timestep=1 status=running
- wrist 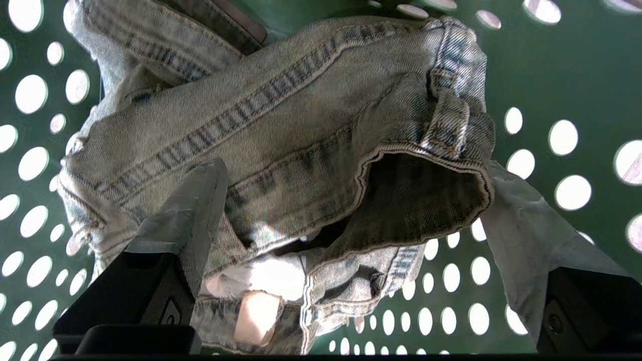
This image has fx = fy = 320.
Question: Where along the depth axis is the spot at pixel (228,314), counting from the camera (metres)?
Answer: I'd estimate 0.237 meters.

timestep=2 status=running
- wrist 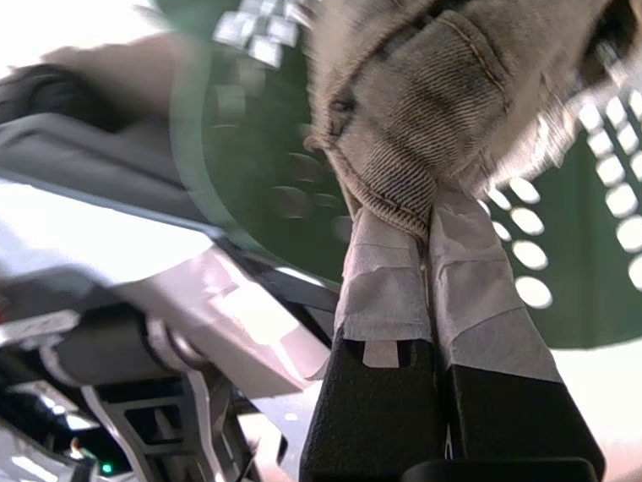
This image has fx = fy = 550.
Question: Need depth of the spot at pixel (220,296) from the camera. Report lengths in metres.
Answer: Around 0.455 meters.

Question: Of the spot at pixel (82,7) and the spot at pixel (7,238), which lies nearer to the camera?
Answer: Going with the spot at pixel (7,238).

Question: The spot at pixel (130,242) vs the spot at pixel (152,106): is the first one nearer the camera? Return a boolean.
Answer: True

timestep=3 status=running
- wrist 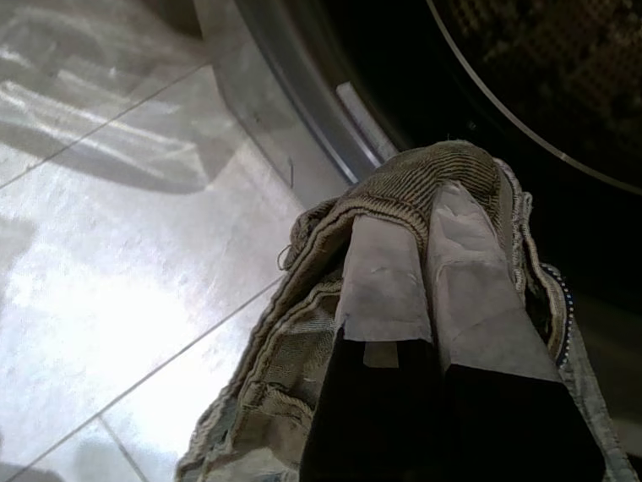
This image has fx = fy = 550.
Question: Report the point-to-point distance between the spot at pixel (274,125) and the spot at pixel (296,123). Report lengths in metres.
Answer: 0.081 meters or so.

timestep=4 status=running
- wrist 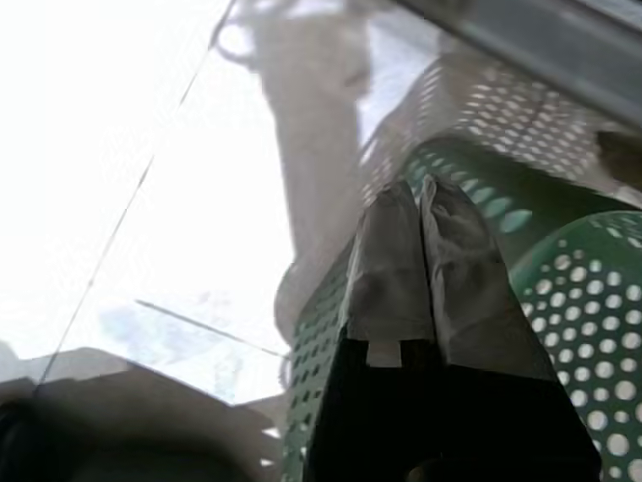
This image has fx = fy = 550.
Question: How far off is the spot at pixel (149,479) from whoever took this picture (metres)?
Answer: Its depth is about 0.674 meters.

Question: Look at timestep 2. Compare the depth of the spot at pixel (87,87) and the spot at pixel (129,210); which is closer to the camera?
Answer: The spot at pixel (129,210), by the look of it.

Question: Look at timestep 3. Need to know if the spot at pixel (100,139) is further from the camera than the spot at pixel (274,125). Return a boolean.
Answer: True

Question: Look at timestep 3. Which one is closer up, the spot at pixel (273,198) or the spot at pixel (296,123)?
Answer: It's the spot at pixel (296,123).

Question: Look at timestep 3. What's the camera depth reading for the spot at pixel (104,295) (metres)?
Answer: Depth: 0.782 meters.

